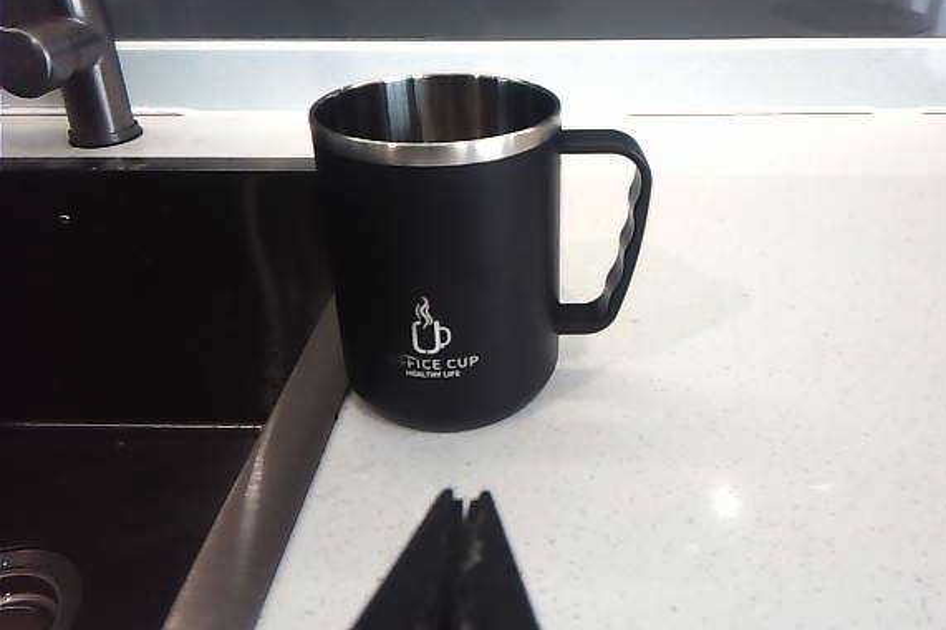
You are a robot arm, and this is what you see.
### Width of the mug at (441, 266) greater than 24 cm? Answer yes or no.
No

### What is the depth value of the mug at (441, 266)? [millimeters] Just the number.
234

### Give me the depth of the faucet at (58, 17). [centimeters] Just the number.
50.3

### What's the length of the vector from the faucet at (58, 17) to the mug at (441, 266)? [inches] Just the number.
16.6

